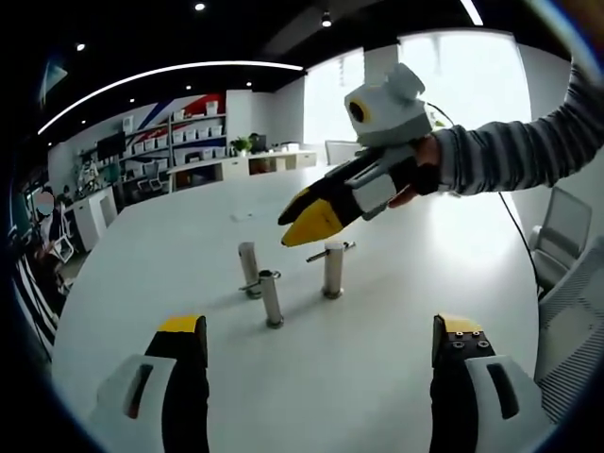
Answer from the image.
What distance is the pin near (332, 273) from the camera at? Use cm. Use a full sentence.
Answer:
The pin near (332, 273) lies at roughly 20.9 cm from the camera.
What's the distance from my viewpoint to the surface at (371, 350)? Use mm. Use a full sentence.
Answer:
The surface at (371, 350) sits 156 mm from the camera.
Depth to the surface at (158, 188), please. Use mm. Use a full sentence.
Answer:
Along the camera's viewing axis, the surface at (158, 188) is 3360 mm out.
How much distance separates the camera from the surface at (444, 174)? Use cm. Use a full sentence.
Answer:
From the viewpoint of this photo, the surface at (444, 174) is 16.1 cm away.
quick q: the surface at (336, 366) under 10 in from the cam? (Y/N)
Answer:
Y
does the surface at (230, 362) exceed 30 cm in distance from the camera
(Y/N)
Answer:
N
